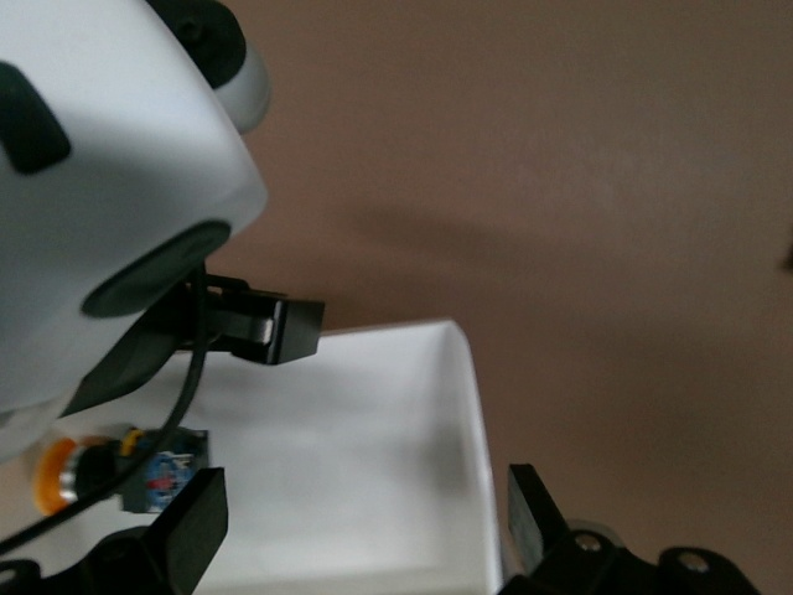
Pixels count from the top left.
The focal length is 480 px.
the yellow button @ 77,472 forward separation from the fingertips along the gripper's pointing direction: 77mm.
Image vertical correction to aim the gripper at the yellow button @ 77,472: Down.
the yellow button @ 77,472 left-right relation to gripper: Left.
